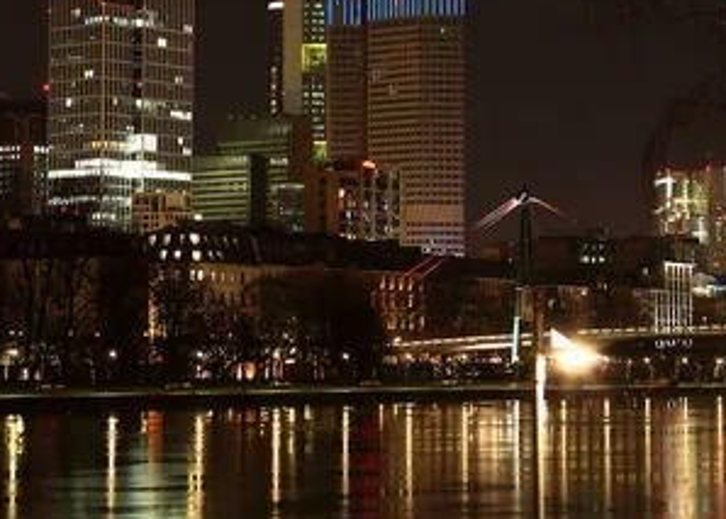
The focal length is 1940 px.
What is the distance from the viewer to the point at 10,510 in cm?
3882

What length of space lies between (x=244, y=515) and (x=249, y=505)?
8.34 ft

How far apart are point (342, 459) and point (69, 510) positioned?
21.2m

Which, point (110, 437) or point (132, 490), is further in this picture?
point (110, 437)

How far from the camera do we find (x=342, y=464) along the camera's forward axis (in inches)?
2219

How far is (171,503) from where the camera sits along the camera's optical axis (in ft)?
133

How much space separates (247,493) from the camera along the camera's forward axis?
43.9 m

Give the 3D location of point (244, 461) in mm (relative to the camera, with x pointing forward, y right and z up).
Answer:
(57305, -3476, -5933)

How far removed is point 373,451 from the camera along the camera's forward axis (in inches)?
2515

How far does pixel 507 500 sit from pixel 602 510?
11.9 feet

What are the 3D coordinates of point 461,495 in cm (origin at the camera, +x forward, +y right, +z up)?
(4328, 217, -520)

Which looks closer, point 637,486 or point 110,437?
point 637,486

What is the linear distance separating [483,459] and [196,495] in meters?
17.8

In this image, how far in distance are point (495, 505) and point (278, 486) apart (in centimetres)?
781

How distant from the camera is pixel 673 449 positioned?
66.6 meters

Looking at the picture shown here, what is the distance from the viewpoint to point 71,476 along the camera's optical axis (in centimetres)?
4981

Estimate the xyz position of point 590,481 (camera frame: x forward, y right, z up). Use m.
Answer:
(48.58, 5.61, -5.46)

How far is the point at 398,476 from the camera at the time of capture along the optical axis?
1987 inches

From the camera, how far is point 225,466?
54.6 m

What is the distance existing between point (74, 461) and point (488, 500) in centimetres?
1860
